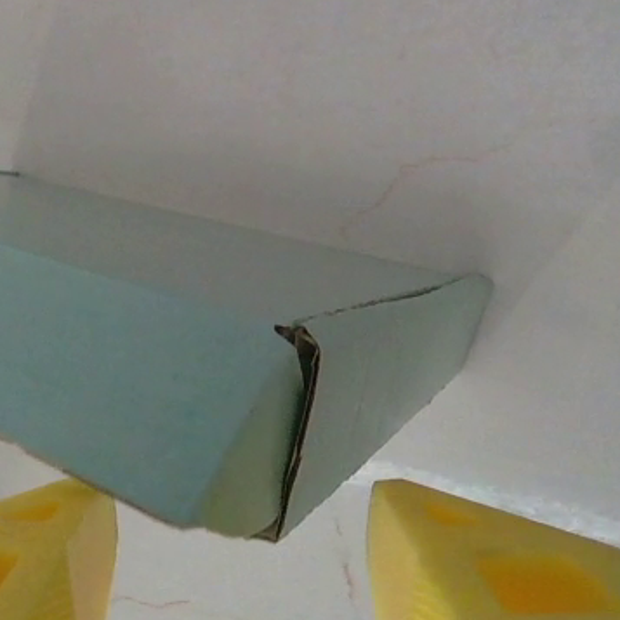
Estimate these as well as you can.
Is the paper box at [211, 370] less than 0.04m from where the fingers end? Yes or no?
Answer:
Yes
